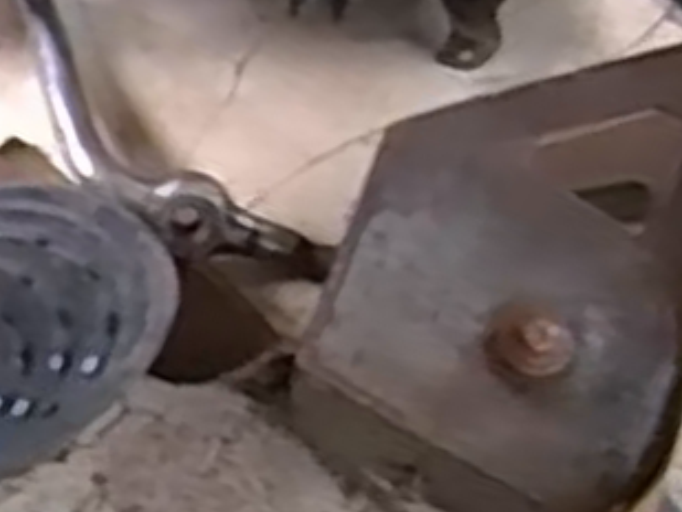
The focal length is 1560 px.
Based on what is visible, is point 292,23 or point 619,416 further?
point 292,23

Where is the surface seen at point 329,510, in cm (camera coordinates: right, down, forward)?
(-0.4, 9.9, 60.6)

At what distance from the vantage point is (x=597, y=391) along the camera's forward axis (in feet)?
1.828

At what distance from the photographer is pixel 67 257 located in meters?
0.587

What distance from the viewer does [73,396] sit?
572 mm

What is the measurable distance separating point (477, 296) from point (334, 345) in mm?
55

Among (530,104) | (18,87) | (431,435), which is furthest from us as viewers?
(18,87)

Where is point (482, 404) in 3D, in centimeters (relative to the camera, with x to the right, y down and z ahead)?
(5.0, 5.3, 55.4)

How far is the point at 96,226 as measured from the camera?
1.959 ft

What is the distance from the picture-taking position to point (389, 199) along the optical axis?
1.930 ft

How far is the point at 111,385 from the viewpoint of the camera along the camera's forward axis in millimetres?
583

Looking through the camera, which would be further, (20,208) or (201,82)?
(201,82)

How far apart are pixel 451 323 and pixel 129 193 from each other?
0.141 m

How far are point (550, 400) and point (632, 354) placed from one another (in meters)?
0.034

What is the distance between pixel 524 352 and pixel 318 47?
0.648 ft

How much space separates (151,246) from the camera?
59.7 centimetres

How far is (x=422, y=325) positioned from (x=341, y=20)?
0.586ft

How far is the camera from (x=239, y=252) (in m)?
0.632

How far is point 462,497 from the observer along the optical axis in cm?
56.9

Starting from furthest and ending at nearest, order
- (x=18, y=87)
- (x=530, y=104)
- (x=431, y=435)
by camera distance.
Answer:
(x=18, y=87) → (x=530, y=104) → (x=431, y=435)

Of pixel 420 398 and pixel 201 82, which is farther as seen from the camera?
pixel 201 82

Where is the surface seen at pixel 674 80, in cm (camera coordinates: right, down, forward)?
(12.5, -6.6, 60.6)

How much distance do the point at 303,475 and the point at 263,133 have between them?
154mm
